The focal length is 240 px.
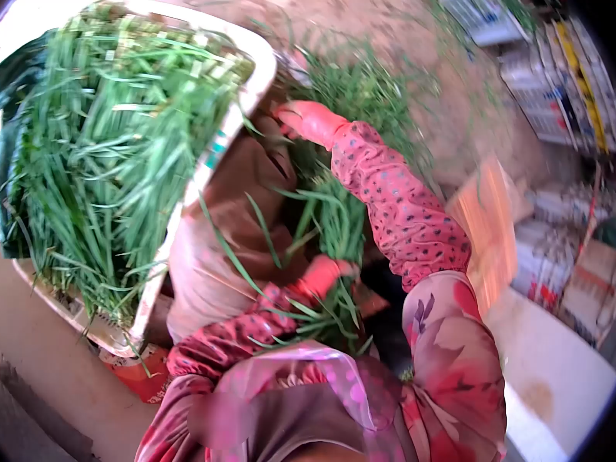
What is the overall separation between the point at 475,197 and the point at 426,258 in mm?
414

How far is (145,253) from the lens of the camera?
0.341 metres

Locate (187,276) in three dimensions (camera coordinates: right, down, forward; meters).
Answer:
(-0.157, 0.059, 0.275)

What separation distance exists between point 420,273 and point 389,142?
0.590m

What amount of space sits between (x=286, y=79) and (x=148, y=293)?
25.26 inches

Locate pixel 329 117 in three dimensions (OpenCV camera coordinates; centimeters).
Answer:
(3.6, -17.2, 33.0)

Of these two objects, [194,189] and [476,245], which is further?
[476,245]

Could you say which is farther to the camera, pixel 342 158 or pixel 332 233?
pixel 332 233

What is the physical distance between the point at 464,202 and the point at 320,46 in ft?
2.069

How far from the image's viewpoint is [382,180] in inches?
12.07

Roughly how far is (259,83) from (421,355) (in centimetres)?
39.9

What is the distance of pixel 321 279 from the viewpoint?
38.1cm

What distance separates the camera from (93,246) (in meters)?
0.284

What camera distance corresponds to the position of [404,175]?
11.39 inches

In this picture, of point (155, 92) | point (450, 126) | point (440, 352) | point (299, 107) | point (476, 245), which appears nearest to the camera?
point (440, 352)

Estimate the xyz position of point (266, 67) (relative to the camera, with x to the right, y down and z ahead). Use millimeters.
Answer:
(-54, -235, 278)

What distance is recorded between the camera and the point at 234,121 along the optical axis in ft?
0.949

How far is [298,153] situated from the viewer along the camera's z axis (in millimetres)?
641

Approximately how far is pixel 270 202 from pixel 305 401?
36.1cm

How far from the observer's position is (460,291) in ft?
0.725

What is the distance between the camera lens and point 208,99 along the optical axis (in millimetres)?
249

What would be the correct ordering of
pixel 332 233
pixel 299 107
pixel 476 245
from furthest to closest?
pixel 476 245
pixel 332 233
pixel 299 107
